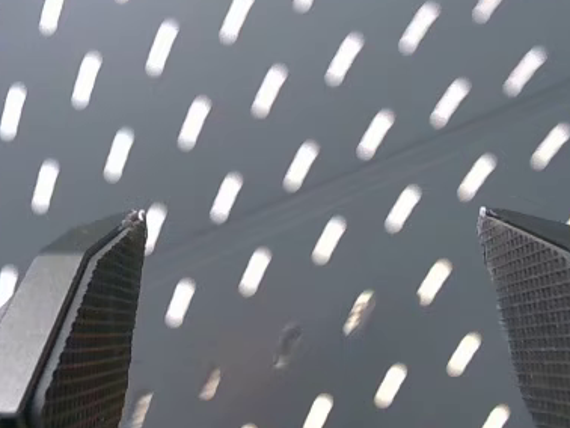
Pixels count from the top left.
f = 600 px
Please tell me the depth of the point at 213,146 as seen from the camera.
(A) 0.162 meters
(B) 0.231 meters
A
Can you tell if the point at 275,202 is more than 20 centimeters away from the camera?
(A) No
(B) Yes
A
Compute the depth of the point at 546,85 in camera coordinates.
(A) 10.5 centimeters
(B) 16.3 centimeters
B
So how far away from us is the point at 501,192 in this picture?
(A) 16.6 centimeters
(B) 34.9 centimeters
A
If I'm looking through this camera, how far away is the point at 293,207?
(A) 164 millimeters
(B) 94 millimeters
A
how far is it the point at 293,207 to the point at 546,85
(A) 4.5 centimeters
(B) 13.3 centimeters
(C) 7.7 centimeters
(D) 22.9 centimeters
C
